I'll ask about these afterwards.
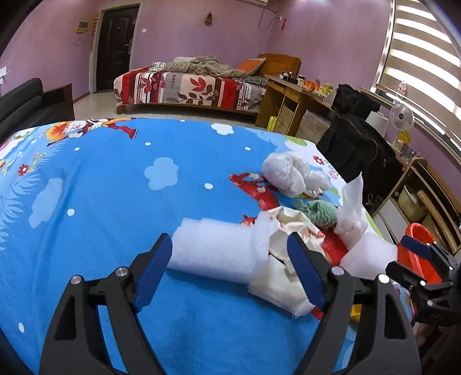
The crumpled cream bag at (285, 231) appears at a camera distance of 18.0 centimetres.
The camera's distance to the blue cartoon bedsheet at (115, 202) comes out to 19.8 centimetres.
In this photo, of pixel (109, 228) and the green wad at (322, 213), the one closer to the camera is pixel (109, 228).
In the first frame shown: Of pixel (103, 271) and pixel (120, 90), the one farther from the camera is pixel (120, 90).
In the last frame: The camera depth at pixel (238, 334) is 11.9 centimetres.
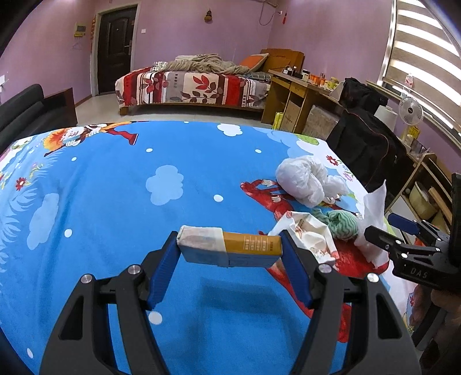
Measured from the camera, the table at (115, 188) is 21.3 centimetres away.
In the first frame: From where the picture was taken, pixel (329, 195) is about 31.3 centimetres away.
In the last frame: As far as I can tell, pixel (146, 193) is 21.8 centimetres from the camera.
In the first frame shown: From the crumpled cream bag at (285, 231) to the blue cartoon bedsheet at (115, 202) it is 21.2 centimetres.
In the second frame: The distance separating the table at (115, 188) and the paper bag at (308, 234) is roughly 25.4 centimetres.
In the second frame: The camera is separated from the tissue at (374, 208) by 16.2 centimetres.
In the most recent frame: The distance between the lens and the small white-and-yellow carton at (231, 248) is 10.5 centimetres.
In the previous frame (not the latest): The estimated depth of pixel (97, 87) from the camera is 257.9 centimetres.
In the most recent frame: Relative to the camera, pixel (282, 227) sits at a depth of 17.4 centimetres.
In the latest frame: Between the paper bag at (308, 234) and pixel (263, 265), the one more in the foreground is pixel (263, 265).
